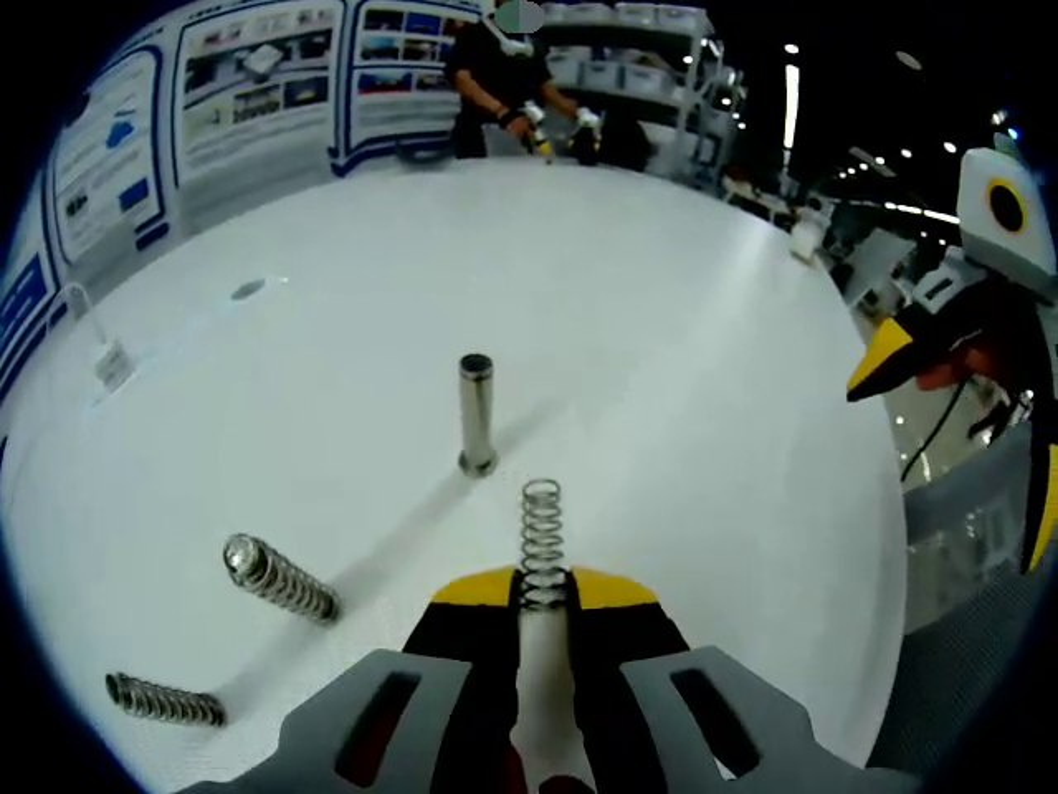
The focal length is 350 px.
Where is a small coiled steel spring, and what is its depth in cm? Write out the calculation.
Position in the image: (541, 526)
Endpoints: (520, 545), (563, 543)
Apparent size = √((563 - 520)² + (545 - 543)²) = 43 px
Actual size ≈ 1.7 cm
Distance = focal length × actual size / apparent size = 350 × 1.7 / 43 = 13.8 cm
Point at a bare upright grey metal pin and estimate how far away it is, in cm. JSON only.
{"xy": [476, 416], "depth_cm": 12.5}
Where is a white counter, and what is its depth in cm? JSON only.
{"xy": [695, 331], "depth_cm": 26.5}
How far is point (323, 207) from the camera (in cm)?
46.3
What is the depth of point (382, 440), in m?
0.16
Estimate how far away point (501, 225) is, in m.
0.39
